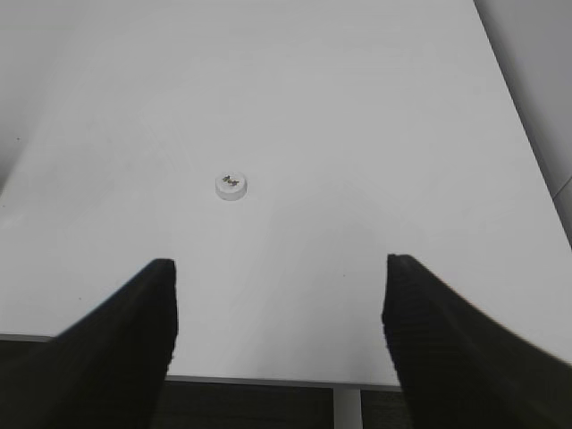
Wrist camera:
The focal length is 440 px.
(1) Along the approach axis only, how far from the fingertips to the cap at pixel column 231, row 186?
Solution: 0.300 metres
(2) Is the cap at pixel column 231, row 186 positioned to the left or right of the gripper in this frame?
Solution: left
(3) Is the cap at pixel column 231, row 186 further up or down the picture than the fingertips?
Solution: up
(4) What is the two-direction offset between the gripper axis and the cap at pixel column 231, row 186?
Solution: left 0.047 metres; down 0.095 metres
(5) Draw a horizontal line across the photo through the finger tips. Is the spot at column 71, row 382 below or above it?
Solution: below
